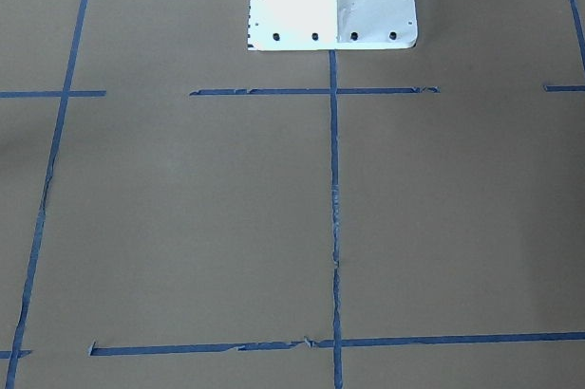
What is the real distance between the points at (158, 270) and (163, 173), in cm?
14.9
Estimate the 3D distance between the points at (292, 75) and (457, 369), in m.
0.512
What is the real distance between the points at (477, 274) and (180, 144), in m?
0.462
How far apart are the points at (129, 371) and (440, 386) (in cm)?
38.4
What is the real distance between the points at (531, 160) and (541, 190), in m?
0.051
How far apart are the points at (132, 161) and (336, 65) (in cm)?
33.6
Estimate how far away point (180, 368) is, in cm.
81.2
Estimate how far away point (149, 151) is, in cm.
93.9
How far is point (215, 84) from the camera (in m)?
0.993
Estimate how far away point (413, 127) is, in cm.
97.8
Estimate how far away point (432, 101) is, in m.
1.001
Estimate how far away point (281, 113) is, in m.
0.976
